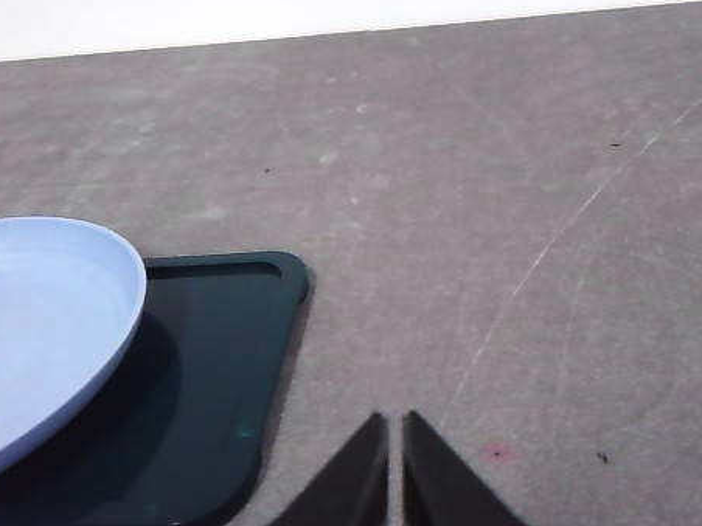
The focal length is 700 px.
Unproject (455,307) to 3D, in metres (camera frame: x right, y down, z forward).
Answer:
(0.049, 0.021, 0.327)

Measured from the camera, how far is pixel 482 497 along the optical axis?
90mm

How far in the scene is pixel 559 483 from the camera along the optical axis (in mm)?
241

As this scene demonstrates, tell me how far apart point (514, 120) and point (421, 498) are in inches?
17.20

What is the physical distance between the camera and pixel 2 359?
1.079 ft

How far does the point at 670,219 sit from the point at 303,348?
8.11 inches

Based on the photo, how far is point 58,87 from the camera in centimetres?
66.9

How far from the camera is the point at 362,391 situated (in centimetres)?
29.1

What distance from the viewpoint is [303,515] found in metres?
0.086

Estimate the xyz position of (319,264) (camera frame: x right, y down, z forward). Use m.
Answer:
(-0.017, 0.001, 0.372)

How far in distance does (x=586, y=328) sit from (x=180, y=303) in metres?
0.194

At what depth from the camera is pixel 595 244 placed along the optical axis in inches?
13.97

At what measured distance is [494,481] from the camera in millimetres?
245

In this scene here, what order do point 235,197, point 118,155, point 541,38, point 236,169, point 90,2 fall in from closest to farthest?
point 235,197 → point 236,169 → point 118,155 → point 541,38 → point 90,2

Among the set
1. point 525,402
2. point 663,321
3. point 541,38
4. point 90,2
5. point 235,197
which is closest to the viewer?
point 525,402

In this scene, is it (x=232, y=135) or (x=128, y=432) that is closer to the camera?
(x=128, y=432)

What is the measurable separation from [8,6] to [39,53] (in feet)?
0.165

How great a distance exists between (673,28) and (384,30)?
0.885ft

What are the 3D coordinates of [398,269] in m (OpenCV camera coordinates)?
(0.024, 0.003, 0.359)

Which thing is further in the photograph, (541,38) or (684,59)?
(541,38)

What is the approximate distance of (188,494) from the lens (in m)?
0.254

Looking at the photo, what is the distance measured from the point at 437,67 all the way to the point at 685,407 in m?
0.410

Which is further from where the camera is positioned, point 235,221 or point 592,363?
point 235,221
